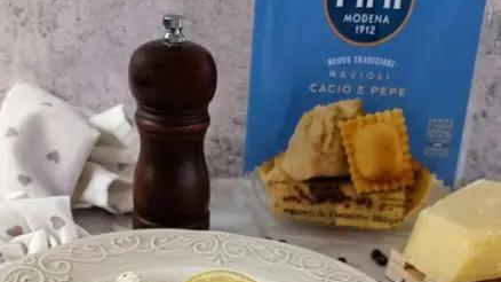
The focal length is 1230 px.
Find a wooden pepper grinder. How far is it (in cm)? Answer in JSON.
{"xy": [172, 130], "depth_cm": 77.9}
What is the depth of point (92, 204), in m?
0.87
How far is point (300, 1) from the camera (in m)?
0.82
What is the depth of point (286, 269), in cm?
74.4
